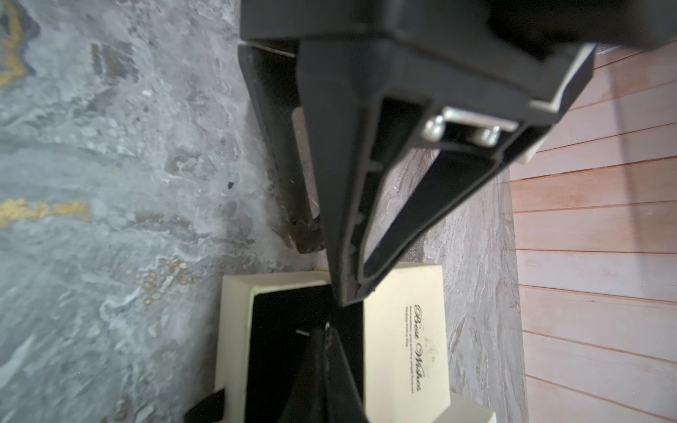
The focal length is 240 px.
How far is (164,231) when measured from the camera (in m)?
0.088

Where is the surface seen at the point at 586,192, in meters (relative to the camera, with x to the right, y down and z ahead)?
(0.462, -0.026, 0.416)

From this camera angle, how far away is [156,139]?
3.53 inches

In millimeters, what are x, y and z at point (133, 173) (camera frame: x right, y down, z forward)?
(-68, -12, 84)

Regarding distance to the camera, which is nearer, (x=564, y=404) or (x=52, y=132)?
(x=52, y=132)

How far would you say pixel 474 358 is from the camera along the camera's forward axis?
0.265m

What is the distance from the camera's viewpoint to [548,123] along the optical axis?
0.062 meters

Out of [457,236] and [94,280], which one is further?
[457,236]

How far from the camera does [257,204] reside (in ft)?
0.372

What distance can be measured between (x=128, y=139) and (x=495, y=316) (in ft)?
1.387

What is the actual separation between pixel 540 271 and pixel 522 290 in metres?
0.046

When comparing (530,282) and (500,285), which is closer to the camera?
(500,285)

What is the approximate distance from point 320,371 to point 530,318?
0.541 m

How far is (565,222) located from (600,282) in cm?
9.9

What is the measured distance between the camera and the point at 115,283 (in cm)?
7.8

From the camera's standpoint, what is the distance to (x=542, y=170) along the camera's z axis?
0.463 metres

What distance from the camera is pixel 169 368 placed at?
0.085 meters

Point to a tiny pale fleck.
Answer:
(302,332)
